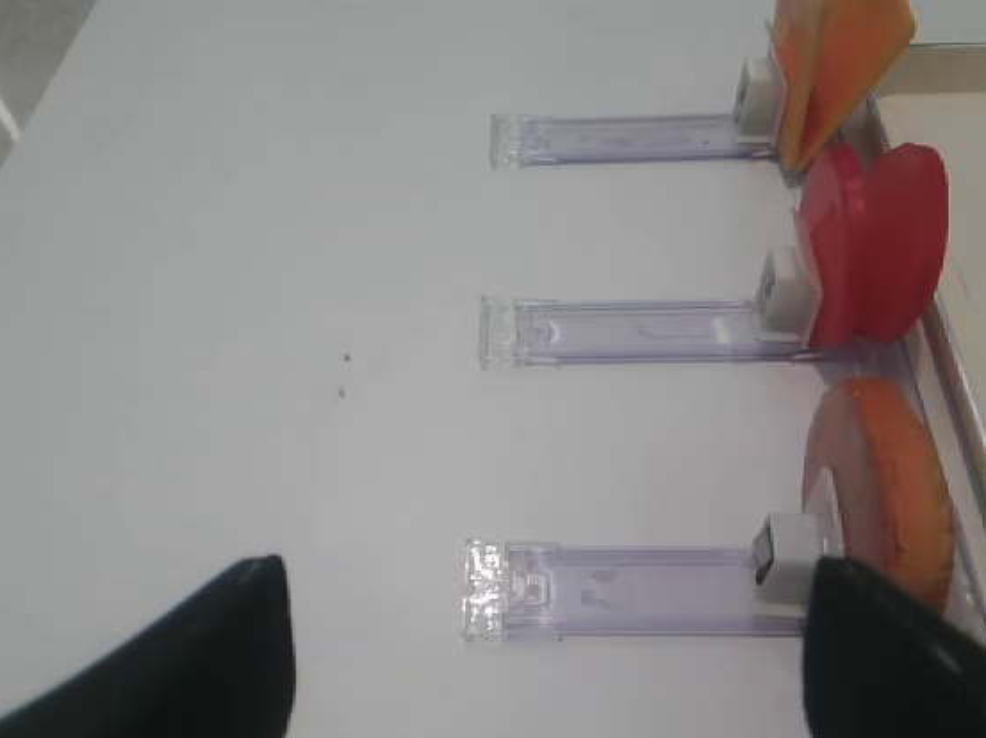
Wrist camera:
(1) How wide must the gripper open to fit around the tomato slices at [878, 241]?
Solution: ~5.8 cm
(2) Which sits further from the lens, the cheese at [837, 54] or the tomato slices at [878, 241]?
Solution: The cheese
